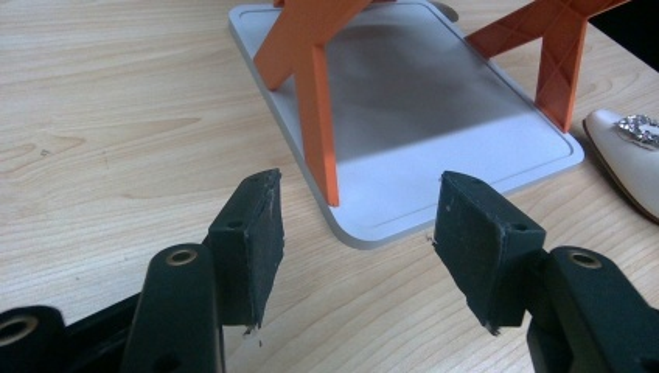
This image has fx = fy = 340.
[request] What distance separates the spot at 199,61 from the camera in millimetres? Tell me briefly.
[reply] Close to 276 millimetres.
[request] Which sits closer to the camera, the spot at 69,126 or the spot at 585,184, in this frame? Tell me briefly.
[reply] The spot at 69,126 is in front.
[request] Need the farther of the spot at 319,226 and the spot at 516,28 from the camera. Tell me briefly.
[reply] The spot at 516,28 is the farther one.
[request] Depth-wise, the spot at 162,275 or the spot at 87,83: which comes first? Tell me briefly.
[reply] The spot at 162,275 is nearer the lens.
